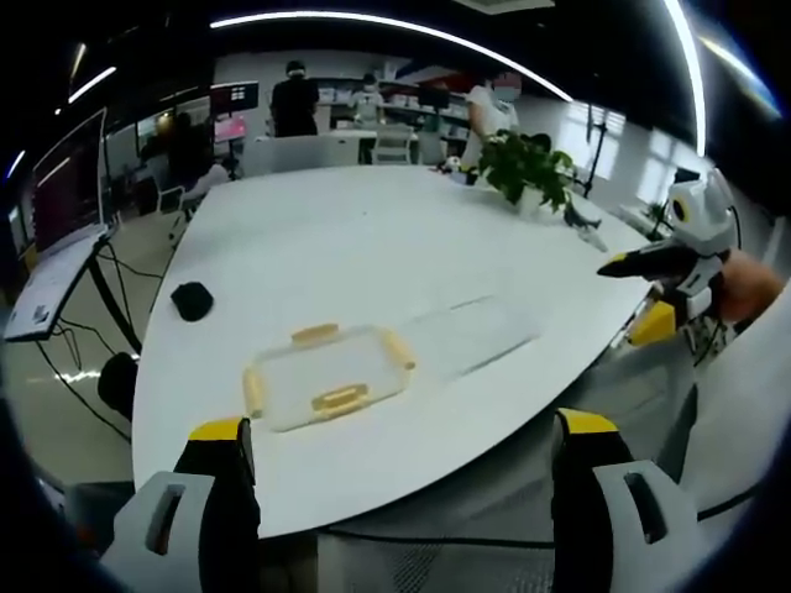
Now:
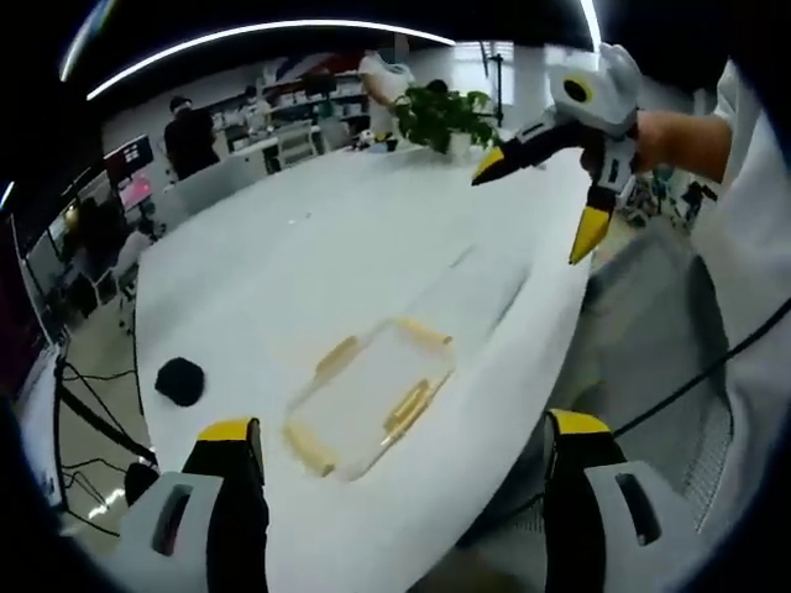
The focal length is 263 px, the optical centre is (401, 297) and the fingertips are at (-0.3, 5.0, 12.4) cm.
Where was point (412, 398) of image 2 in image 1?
[346, 393]
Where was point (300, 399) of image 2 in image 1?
[272, 355]
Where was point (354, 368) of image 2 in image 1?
[323, 352]
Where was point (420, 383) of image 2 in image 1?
[359, 385]
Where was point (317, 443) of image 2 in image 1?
[261, 391]
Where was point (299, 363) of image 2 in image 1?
[288, 325]
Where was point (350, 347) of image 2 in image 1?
[327, 334]
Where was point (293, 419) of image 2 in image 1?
[257, 366]
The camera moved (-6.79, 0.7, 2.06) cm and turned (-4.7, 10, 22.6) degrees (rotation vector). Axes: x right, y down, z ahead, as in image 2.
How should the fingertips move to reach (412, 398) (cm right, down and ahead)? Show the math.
Same point in image 1: (346, 393)
Lens distortion: small
With the camera's turn undone = (346, 393) rotated by (4.7, -10, -22.6) degrees = (338, 396)
Parallax in x = 338 - 412 = -74 px
Pixels from centre = 338 - 401 = -63 px
Depth = (focal length × move right - pixels from centre × move ahead) / parallax = (263 × (-6.79) - (-63) × 2.06) / (-74) = (-1785.77 - (-129.78)) / (-74) = -1655.99 / (-74) = 22.4 cm
Right of the camera ≈ 0.9 cm
Down from the camera ≈ 9.1 cm
From the fingertips = (right, down, depth) - fingertips = (0.9, 9.1, 22.4) - (-0.3, 5.0, 12.4) = (1.2, 4.1, 10.0) cm
Between the fingers? no
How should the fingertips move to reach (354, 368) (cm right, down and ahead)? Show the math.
Same point in image 1: (323, 352)
Lens distortion: small
With the camera's turn undone = (323, 352) rotated by (4.7, -10, -22.6) degrees = (298, 369)
Parallax in x = 298 - 354 = -56 px
Pixels from centre = 298 - 401 = -103 px
Depth = (focal length × move right - pixels from centre × move ahead) / parallax = (263 × (-6.79) - (-103) × 2.06) / (-56) = (-1785.77 - (-212.18)) / (-56) = -1573.59 / (-56) = 28.1 cm
Right of the camera ≈ -5.3 cm
Down from the camera ≈ 7.9 cm
From the fingertips = (right, down, depth) - fingertips = (-5.3, 7.9, 28.1) - (-0.3, 5.0, 12.4) = (-5.0, 2.9, 15.7) cm
Between the fingers? no
